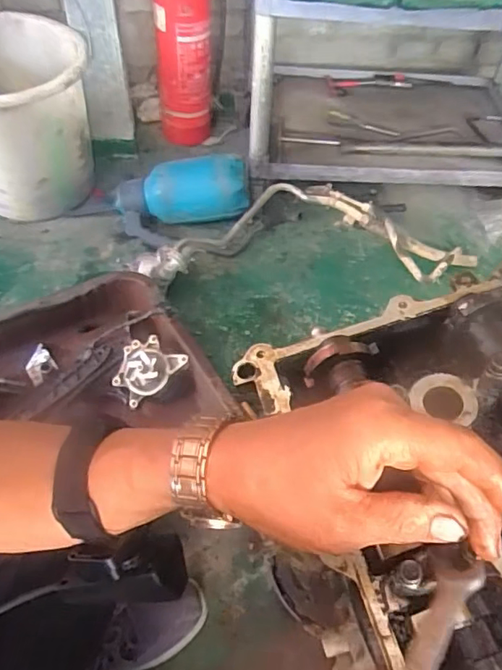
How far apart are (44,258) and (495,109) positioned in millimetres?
1016

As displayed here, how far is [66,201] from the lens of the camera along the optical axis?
1110mm

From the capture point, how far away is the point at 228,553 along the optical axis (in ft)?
2.45

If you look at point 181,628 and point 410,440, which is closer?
point 410,440

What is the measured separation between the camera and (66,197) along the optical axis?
110.8 centimetres

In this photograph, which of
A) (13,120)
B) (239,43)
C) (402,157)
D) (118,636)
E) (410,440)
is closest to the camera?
(410,440)

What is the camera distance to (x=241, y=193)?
42.34 inches

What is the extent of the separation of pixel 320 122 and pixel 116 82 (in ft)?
1.57

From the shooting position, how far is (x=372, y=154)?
1.12 metres

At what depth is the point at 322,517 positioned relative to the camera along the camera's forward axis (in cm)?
21.4

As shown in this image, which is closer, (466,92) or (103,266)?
(103,266)

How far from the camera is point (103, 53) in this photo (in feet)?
3.85

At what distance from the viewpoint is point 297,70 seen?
4.147 ft

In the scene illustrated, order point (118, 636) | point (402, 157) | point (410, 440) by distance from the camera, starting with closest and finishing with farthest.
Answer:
point (410, 440) < point (118, 636) < point (402, 157)

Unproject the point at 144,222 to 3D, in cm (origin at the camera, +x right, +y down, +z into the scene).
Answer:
(-21.9, -23.5, 112.0)

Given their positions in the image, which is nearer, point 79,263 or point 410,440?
point 410,440

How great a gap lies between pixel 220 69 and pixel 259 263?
1.969 ft

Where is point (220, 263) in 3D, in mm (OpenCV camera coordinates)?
(-58, -146, 1081)

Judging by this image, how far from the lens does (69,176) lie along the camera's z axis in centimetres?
109.3

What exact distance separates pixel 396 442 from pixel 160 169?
3.226 feet

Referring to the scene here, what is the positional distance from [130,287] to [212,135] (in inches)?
22.78

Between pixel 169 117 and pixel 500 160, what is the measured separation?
0.77 metres

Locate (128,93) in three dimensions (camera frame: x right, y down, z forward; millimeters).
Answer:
(-292, -582, 1299)
